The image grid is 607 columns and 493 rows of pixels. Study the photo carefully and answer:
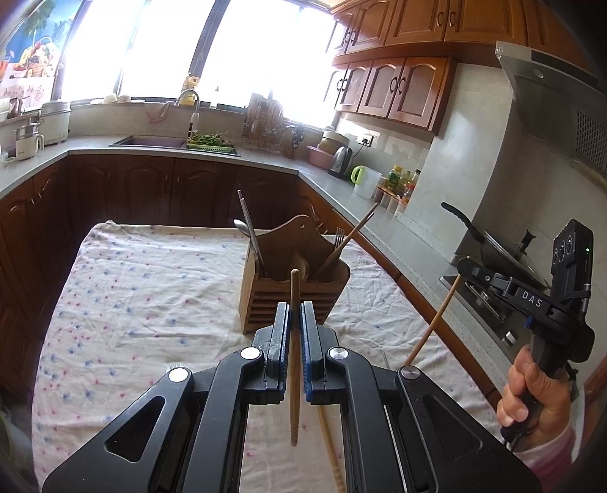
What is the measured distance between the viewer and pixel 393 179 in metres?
1.262

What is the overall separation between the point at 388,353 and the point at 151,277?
18.66 inches

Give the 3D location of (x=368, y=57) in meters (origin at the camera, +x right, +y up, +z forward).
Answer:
(0.490, 1.219, 1.057)

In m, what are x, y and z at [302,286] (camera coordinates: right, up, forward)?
(0.015, -0.052, 0.327)

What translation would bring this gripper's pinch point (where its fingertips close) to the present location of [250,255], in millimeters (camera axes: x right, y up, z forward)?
(-57, 26, 192)

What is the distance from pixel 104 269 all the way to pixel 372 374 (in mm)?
486

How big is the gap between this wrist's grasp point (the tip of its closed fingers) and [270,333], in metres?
0.037

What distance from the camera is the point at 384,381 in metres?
0.064

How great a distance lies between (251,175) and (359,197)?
609mm

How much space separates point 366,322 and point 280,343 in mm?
423

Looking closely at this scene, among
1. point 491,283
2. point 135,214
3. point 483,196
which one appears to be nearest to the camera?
point 491,283

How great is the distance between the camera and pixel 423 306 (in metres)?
0.552

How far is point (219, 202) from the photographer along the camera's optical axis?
1.301 m

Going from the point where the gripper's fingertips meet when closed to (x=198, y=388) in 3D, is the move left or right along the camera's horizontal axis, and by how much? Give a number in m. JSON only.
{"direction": "left", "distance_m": 0.029}

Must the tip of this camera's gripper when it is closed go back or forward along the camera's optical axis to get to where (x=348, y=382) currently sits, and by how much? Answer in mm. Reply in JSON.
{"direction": "back", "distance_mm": 69}

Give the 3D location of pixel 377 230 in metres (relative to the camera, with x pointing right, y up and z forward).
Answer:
(0.308, 0.067, 0.803)

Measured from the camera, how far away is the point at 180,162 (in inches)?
42.81

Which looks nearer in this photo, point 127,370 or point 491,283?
point 491,283

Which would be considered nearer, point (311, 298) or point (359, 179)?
point (311, 298)

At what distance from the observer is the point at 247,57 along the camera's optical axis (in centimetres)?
140.1

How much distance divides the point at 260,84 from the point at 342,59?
695 mm

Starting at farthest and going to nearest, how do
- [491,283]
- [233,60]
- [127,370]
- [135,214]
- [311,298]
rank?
[233,60], [135,214], [311,298], [127,370], [491,283]

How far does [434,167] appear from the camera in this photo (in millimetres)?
846

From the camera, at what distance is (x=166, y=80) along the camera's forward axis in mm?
1296

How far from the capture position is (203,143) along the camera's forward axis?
1.226m

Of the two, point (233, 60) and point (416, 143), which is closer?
point (416, 143)

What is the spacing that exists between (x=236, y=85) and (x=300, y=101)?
0.570 meters
